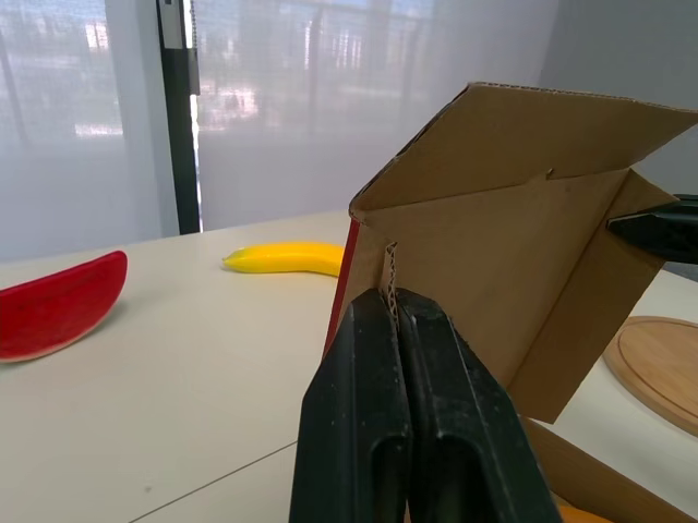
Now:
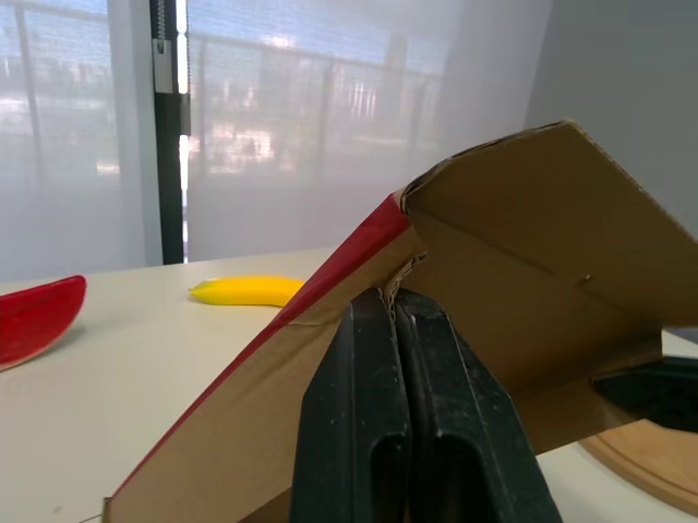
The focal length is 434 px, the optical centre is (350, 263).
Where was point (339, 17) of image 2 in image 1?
out of view
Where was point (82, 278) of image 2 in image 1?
[122, 253]
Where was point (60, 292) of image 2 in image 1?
[103, 269]
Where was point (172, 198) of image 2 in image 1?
[185, 161]
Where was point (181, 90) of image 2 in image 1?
[188, 45]
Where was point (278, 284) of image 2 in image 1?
[312, 250]
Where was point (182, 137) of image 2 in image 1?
[192, 97]
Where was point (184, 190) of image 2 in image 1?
[196, 152]
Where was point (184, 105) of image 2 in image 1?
[192, 61]
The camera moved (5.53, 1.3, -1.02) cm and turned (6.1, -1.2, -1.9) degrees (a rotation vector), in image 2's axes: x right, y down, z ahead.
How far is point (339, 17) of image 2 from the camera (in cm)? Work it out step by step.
Same point in image 1: out of view, so can't triangulate
Depth ≈ 79.8 cm
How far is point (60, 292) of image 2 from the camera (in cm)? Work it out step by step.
Same point in image 1: (103, 269)
Lens distortion: small
Corrected for the turn = (103, 269) rotated by (-6.1, 1.2, 1.9) degrees = (113, 307)
Parallax in x = 113 - 60 = 53 px
Pixels from centre = 113 - 350 = -237 px
Depth = (focal length × move right - pixels from centre × move ahead) / parallax = (434 × 5.53 - (-237) × (-1.02)) / 53 = (2400.02 - 241.74) / 53 = 2158.28 / 53 = 40.7 cm
